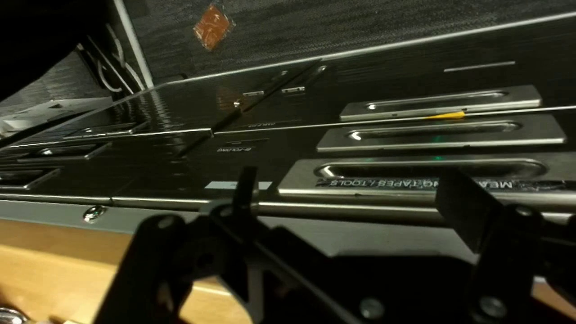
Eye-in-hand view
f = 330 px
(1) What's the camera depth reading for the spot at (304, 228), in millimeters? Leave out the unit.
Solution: 216
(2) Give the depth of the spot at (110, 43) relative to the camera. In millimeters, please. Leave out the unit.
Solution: 1336
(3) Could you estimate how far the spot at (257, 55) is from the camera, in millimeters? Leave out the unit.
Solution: 1133
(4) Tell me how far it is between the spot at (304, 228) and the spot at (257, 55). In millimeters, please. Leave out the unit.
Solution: 1012
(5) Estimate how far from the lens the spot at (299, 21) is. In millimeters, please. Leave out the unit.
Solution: 1030
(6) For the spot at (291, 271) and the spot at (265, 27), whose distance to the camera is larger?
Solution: spot at (265, 27)
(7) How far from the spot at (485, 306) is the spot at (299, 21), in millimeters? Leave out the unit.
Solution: 1071
